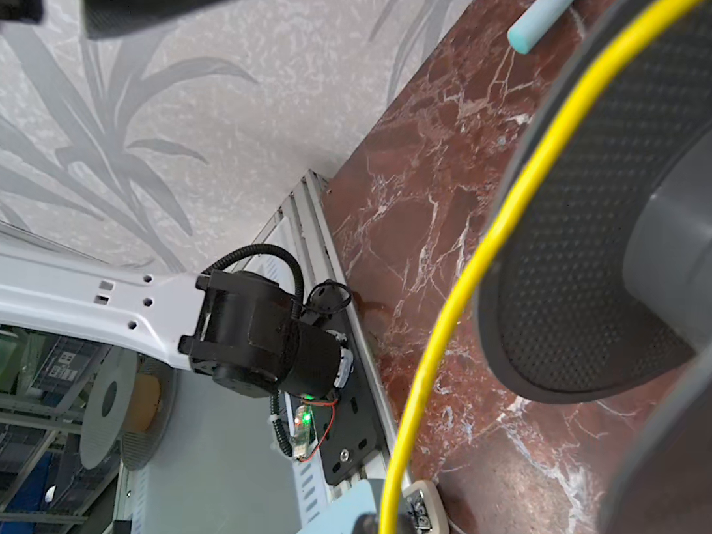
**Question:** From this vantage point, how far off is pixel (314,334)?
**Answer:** 403 mm.

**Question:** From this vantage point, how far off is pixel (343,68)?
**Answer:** 594 mm.

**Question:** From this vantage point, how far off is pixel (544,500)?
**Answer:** 255 mm.

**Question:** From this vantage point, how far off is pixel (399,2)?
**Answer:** 559 mm.

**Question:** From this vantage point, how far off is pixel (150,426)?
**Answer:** 739 mm.

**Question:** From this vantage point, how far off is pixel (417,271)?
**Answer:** 412 mm.

